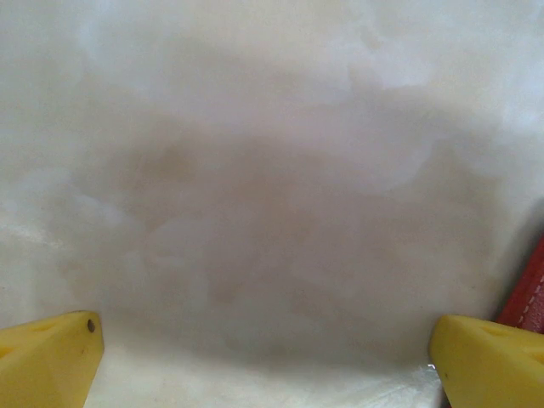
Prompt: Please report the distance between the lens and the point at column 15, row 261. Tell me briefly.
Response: Along the camera's viewing axis, the point at column 15, row 261 is 3.6 in out.

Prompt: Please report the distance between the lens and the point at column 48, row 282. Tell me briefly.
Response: Along the camera's viewing axis, the point at column 48, row 282 is 3.6 in out.

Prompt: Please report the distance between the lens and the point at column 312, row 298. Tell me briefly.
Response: Along the camera's viewing axis, the point at column 312, row 298 is 3.6 in out.

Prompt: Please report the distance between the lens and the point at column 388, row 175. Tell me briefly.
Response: Along the camera's viewing axis, the point at column 388, row 175 is 3.3 in out.

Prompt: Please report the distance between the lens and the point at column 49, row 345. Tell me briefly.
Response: Along the camera's viewing axis, the point at column 49, row 345 is 2.9 in out.

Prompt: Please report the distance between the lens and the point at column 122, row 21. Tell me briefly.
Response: Along the camera's viewing axis, the point at column 122, row 21 is 3.1 in out.

